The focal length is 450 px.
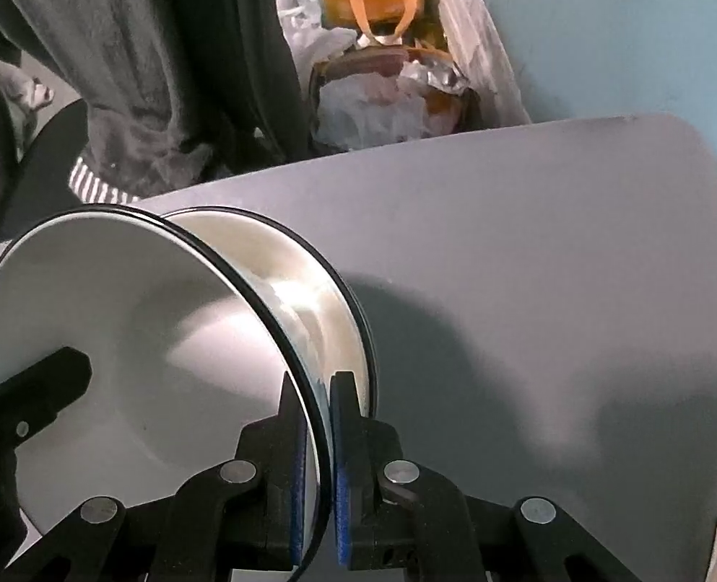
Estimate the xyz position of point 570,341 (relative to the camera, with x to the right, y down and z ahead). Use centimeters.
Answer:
(9.7, 2.3, 18.6)

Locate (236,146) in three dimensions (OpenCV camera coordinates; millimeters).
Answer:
(-117, -141, 407)

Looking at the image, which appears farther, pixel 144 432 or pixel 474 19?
pixel 474 19

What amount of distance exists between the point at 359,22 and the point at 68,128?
460 mm

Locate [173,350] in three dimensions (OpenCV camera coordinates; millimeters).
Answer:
(-63, 21, 143)

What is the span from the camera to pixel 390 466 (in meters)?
0.08

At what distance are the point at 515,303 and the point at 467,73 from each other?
550 mm

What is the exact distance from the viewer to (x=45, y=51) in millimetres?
320

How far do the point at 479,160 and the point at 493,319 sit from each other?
72 millimetres

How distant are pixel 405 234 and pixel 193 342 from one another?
102mm

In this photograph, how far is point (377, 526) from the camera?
0.07 metres

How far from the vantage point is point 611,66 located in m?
0.26

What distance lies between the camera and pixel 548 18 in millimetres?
324

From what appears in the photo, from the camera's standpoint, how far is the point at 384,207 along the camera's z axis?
0.644ft

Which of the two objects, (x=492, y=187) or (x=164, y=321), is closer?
(x=164, y=321)

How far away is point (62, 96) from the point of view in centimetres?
94.8

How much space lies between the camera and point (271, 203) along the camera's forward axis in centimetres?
20.2

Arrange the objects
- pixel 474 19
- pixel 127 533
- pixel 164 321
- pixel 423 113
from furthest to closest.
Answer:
1. pixel 423 113
2. pixel 474 19
3. pixel 164 321
4. pixel 127 533

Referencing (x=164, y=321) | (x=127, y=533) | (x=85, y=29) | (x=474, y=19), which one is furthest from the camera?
(x=474, y=19)

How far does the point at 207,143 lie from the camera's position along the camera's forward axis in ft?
1.25

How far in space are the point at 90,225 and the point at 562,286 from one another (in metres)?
0.18

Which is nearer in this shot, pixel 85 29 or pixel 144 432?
pixel 144 432

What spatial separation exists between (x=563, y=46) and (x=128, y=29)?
1.167ft
